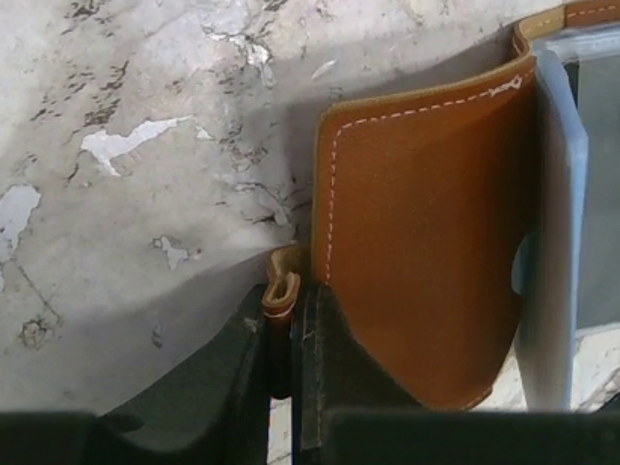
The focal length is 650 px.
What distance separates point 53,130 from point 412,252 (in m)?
0.083

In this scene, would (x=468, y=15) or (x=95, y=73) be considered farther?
(x=468, y=15)

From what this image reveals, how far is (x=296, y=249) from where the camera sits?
0.150 metres

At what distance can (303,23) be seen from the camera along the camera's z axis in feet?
0.437

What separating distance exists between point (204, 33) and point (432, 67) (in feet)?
0.194

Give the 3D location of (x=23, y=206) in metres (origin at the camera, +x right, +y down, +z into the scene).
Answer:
(-0.051, -0.005, 0.116)

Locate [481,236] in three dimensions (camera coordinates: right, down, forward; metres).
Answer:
(0.043, 0.001, 0.161)

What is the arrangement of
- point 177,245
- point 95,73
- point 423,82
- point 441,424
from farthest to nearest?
point 423,82 → point 177,245 → point 95,73 → point 441,424

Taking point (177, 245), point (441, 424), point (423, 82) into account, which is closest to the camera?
point (441, 424)

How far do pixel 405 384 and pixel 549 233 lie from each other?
5.3cm

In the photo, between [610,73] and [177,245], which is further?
[610,73]

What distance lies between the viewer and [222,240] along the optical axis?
5.56 inches

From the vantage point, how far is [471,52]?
0.161 meters

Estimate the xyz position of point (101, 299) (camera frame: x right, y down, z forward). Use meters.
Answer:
(-0.041, 0.013, 0.131)

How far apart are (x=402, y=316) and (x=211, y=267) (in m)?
0.050

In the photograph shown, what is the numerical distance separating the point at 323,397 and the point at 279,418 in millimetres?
19

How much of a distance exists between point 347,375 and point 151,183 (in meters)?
0.059

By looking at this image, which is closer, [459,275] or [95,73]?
[95,73]

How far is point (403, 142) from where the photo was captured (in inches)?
5.57

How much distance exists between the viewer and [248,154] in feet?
0.450

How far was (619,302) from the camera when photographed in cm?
19.0

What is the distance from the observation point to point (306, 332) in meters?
0.113

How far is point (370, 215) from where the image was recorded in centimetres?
14.6
